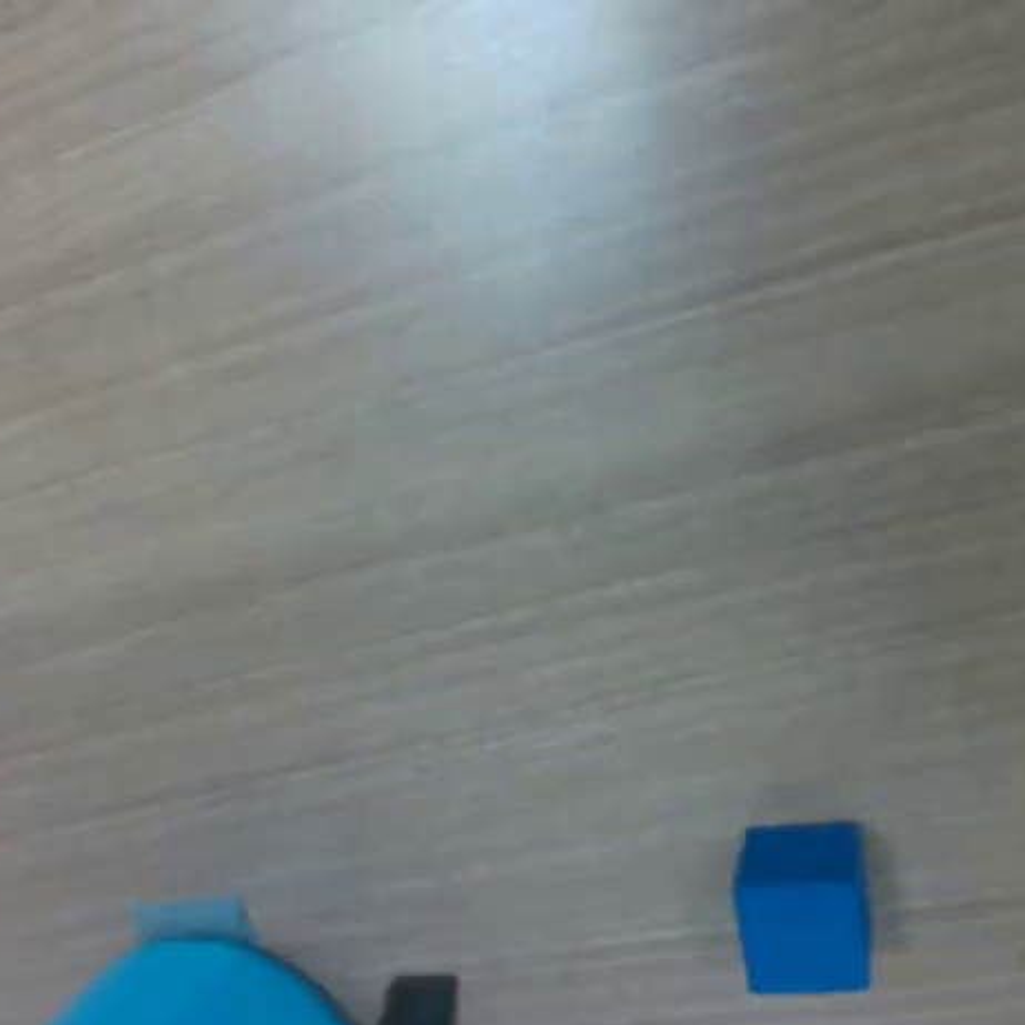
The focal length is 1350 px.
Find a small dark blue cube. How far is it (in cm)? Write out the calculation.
Location: (799, 906)
Edges: (802, 824), (802, 992)
Span in pixels = 992 - 824 = 168 px
Real span ~ 3.6 cm
Depth = focal length * real span / span in pixels = 1350 * 3.6 / 168 = 28.9 cm
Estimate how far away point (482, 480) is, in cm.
30.1
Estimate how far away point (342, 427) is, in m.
0.30
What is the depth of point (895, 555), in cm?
28.4
